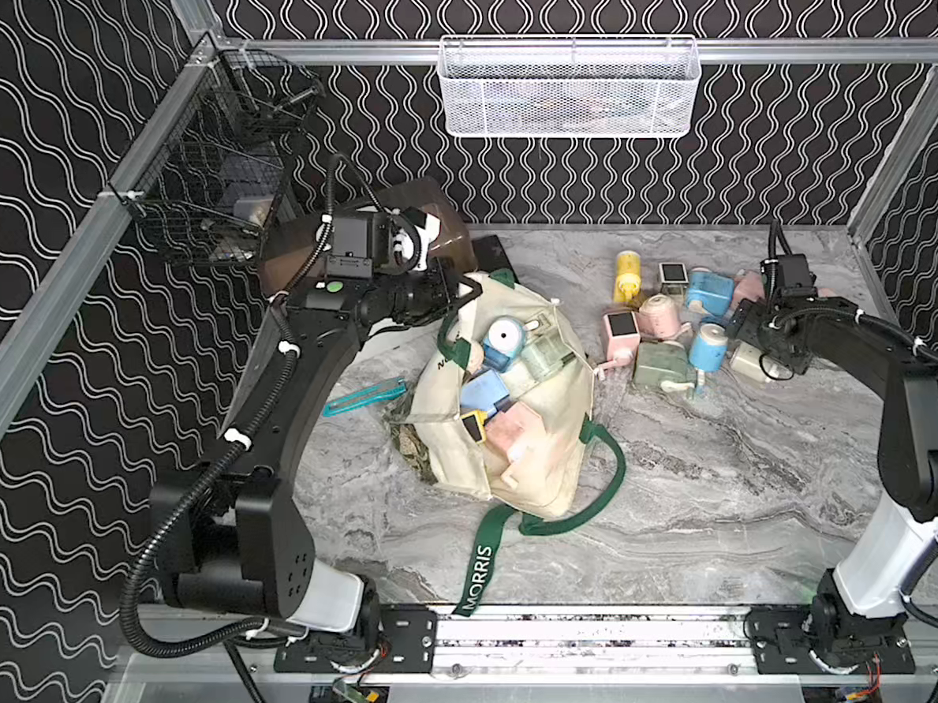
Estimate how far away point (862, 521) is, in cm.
85.8
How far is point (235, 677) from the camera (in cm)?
70.2
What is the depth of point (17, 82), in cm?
60.1
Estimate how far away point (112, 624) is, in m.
0.740
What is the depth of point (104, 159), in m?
0.727
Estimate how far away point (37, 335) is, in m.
0.591
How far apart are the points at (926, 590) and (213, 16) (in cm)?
133.1
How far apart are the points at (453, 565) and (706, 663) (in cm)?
35.4
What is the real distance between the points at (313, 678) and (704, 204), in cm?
103.0
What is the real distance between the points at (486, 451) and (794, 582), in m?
0.468
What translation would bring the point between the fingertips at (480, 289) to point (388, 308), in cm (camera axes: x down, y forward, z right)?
2.1, -13.3, -9.2
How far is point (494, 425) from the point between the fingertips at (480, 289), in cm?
22.4
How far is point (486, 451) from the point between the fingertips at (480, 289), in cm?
25.9
